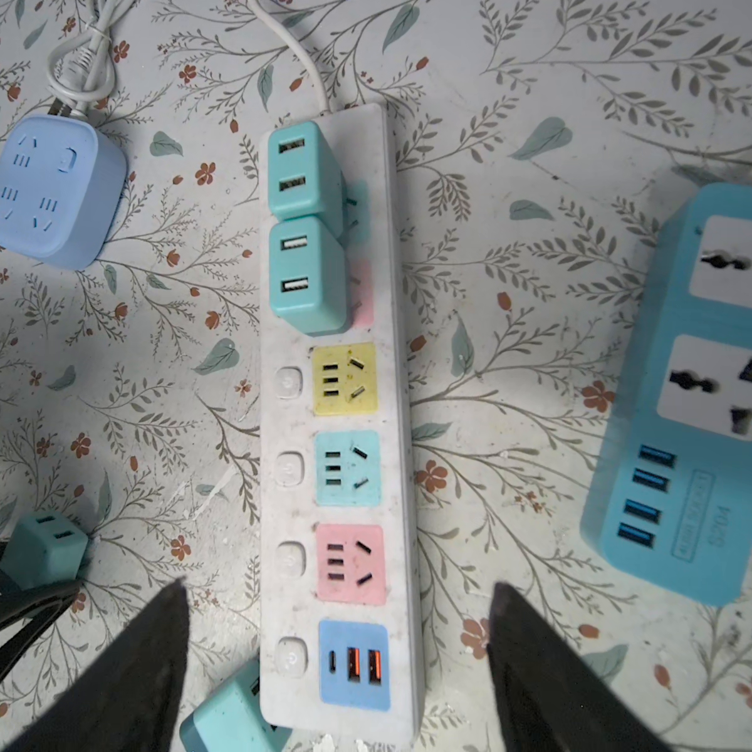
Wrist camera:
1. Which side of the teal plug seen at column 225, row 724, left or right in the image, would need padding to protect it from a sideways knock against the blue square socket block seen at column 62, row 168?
left
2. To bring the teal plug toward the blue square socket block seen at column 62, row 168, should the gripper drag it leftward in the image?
yes
